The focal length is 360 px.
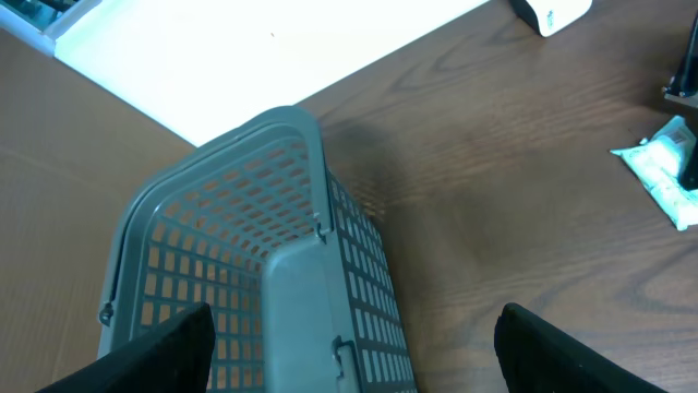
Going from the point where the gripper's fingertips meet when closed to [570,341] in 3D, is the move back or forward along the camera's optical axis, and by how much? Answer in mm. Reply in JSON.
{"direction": "back", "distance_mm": 25}

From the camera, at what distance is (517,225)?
19.55 inches

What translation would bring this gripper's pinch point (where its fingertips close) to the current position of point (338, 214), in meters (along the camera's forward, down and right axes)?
(0.241, -0.017, -0.011)

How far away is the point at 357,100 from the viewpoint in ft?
2.378

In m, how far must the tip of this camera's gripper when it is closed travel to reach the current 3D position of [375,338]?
0.273

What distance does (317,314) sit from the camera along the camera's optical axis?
1.826ft

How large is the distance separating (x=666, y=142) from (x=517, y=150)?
175mm

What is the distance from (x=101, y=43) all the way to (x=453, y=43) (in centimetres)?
65.5

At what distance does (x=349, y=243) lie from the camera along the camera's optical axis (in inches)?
13.95

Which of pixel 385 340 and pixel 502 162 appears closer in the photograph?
pixel 385 340

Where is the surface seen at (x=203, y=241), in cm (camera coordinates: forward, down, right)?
(52.7, 6.7, -22.1)

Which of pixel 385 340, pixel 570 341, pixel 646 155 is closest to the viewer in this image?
pixel 570 341

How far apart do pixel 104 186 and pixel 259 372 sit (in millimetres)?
428

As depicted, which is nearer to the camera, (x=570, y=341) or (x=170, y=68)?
(x=570, y=341)

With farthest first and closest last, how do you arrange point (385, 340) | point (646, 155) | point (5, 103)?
point (5, 103) → point (646, 155) → point (385, 340)

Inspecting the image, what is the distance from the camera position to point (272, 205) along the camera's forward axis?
514 mm

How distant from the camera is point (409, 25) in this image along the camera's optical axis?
2.274 feet

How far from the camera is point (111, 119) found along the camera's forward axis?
2.284ft

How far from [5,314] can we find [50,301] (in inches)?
1.87

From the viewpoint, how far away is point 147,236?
1.490 feet

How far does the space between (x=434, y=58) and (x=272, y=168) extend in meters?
0.416

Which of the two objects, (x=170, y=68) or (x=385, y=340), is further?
(x=170, y=68)

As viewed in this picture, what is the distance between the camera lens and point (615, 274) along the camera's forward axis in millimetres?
426

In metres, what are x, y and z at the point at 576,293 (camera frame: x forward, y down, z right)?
(0.437, 0.120, 0.280)

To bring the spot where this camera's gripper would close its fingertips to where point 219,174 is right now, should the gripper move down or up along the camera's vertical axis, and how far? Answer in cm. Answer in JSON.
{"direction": "up", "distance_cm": 6.2}

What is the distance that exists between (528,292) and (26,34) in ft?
3.023

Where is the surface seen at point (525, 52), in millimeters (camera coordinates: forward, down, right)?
(592, -243, 292)
